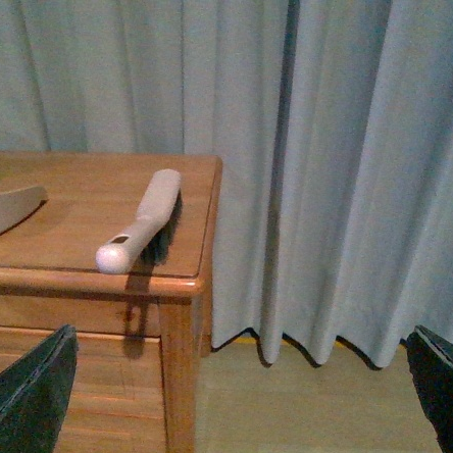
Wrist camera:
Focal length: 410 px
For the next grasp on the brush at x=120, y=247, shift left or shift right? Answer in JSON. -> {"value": "left"}
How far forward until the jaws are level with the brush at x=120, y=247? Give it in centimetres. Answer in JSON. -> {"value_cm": 19}
